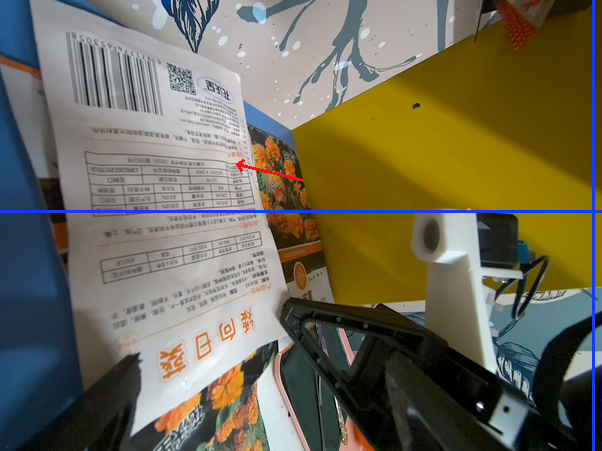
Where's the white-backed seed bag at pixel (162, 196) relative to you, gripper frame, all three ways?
2.0 inches left, 1.6 inches up and 2.3 inches forward
